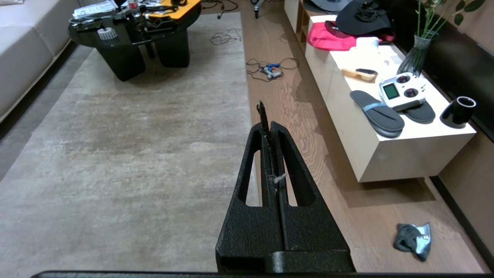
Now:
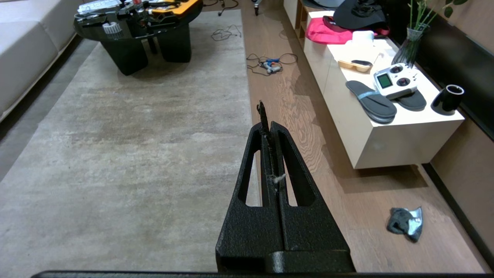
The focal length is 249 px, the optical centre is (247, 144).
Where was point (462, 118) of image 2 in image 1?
[473, 131]
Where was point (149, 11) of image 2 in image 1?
[146, 16]
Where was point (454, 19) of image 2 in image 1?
[464, 26]
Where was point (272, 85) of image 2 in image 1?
[272, 91]
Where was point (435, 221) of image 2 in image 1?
[444, 237]
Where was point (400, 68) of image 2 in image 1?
[407, 77]
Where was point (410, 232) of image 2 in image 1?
[418, 250]
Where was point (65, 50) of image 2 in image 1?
[61, 55]
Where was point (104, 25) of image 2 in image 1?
[99, 31]
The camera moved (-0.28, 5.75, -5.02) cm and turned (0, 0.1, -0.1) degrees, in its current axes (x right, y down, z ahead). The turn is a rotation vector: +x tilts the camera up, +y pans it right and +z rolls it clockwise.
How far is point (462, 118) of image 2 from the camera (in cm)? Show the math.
Match in image 1: (473, 131)
Lens distortion: too large to triangulate
Depth ≈ 98.3 cm
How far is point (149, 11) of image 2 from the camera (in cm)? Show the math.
Match in image 1: (146, 16)
Lens distortion: small
Corrected for the turn = (146, 16) rotated by (0, -0.1, 0.1) degrees = (146, 16)
Shift in y = 16 − 11 = 5 px, too small to triangulate
Depth ≈ 171.2 cm
